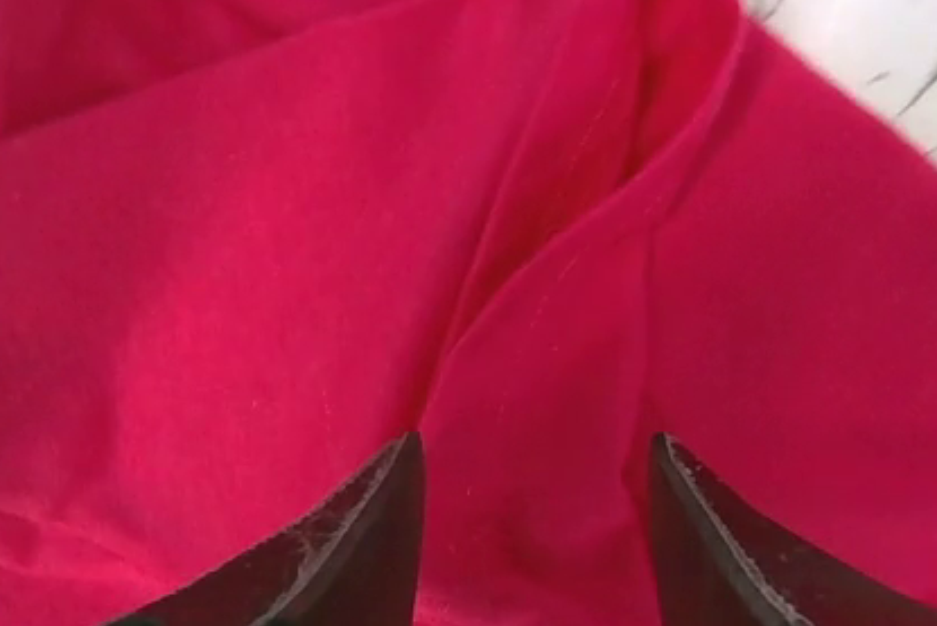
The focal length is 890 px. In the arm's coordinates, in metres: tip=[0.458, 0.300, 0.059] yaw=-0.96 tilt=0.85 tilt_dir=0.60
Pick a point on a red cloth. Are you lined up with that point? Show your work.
Red cloth: at (364, 127)
Where the gripper would land, going straight down: (532, 445)
Error right in the image ≈ -0.033 m
Error up in the image ≈ 0.062 m
Image right, in the arm's axes = (cos(yaw), sin(yaw)) = (cos(-0.96), sin(-0.96)) = (0.574, -0.819)
Image up, in the arm's axes = (-sin(yaw), cos(yaw)) = (0.819, 0.574)
Move = error right × image right + error up × image up = -0.033 × (0.574, -0.819) + 0.062 × (0.819, 0.574) = (0.032, 0.063) m
Target = tip + move = (0.458, 0.300) + (0.032, 0.063) = (0.490, 0.363) m
Distance to move = √(0.032² + 0.063²) = 0.071 m
Lined up (within 0.02 m)? 0.071 ≥ 0.02, so no
